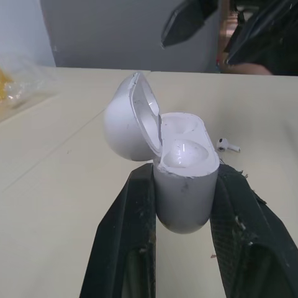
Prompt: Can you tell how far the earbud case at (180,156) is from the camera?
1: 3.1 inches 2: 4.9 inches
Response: 1: 3.1 inches

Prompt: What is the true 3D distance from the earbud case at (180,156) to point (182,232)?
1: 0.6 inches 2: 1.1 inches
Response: 2: 1.1 inches

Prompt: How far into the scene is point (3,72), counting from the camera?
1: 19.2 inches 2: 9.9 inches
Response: 1: 19.2 inches

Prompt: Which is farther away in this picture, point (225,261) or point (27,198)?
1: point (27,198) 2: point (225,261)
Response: 1: point (27,198)

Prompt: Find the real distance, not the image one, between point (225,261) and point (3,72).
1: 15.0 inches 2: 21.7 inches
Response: 2: 21.7 inches

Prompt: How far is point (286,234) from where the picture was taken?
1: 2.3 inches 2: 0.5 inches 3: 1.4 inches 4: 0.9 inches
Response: 1: 2.3 inches

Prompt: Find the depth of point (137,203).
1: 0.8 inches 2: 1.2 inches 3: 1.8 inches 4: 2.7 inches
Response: 4: 2.7 inches

